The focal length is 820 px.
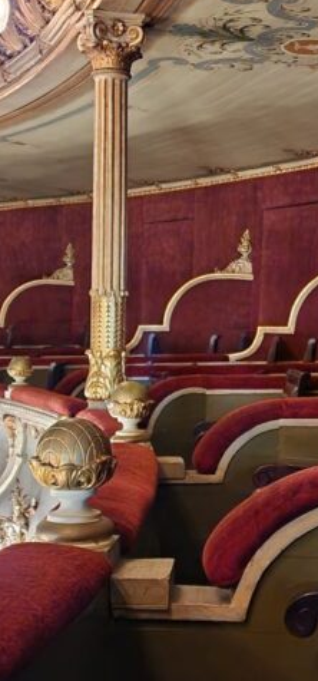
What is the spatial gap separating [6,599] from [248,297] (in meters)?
9.65

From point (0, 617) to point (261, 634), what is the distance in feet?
2.50

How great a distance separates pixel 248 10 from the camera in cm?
502

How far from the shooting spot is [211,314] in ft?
36.4

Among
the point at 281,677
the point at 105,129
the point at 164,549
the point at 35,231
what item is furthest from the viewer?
the point at 35,231

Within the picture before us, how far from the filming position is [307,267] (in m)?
9.93

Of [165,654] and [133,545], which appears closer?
[165,654]

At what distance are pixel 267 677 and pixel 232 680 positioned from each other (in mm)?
74

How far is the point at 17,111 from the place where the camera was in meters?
7.40

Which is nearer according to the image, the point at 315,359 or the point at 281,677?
the point at 281,677

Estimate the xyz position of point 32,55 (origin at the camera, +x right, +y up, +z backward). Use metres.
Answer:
(-0.89, 2.00, -5.97)

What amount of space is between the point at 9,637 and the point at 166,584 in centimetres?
64

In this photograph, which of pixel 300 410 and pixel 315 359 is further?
pixel 315 359

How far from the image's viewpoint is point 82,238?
41.9ft

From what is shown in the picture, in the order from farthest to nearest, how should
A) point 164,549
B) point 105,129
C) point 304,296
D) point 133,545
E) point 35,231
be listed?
point 35,231 → point 304,296 → point 105,129 → point 164,549 → point 133,545

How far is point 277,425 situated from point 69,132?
5793mm

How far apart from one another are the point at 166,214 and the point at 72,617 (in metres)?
10.4

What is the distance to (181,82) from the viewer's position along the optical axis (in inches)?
261

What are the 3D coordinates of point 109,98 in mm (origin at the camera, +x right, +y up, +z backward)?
(-300, 1487, -5178)

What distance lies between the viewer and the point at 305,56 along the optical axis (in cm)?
596

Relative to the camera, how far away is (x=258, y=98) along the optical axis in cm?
707

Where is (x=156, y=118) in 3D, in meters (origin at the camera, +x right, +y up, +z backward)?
(-0.01, 2.05, -7.76)

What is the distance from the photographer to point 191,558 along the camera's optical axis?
3.11 m
